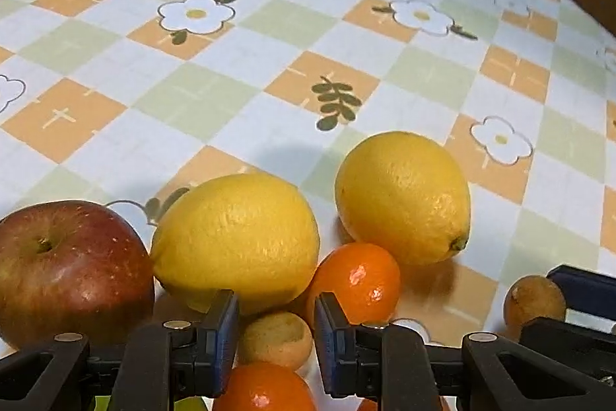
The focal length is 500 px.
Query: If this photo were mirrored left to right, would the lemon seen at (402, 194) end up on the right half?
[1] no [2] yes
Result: [1] no
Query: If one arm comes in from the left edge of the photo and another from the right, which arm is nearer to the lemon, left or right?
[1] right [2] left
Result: [1] right
